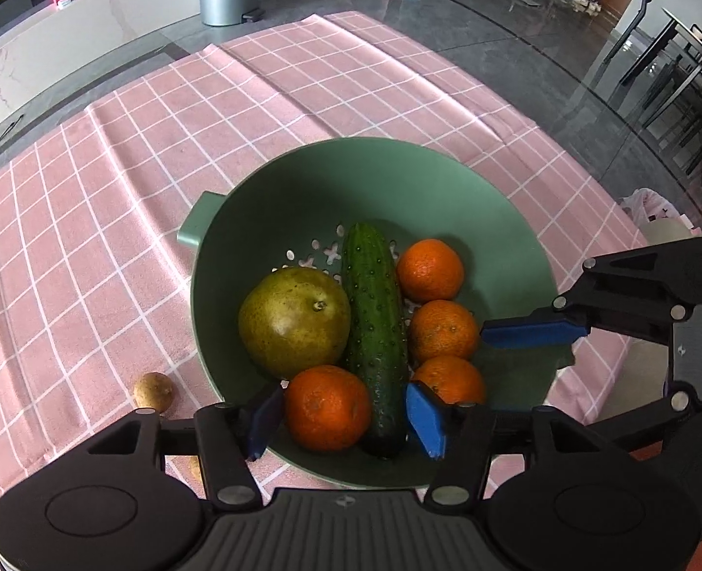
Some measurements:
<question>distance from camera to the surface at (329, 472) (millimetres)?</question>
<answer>138 millimetres</answer>
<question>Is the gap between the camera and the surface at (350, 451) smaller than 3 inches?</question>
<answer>No</answer>
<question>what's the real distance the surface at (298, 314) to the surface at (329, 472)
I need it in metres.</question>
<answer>0.074 metres</answer>
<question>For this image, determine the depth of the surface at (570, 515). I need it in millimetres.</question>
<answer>43 millimetres</answer>
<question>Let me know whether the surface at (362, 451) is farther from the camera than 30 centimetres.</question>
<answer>No</answer>
